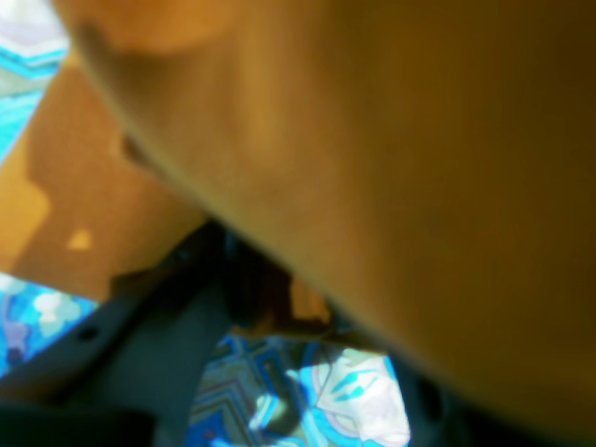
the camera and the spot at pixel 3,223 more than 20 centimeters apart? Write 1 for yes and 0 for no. 0
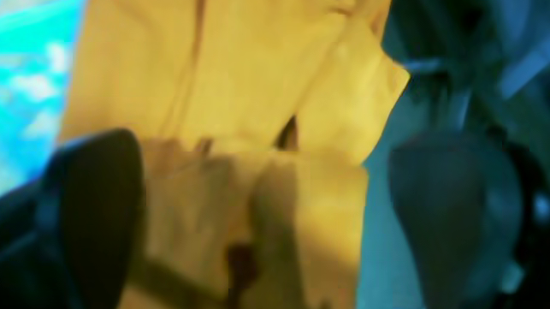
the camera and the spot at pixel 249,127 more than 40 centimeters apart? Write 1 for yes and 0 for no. 0
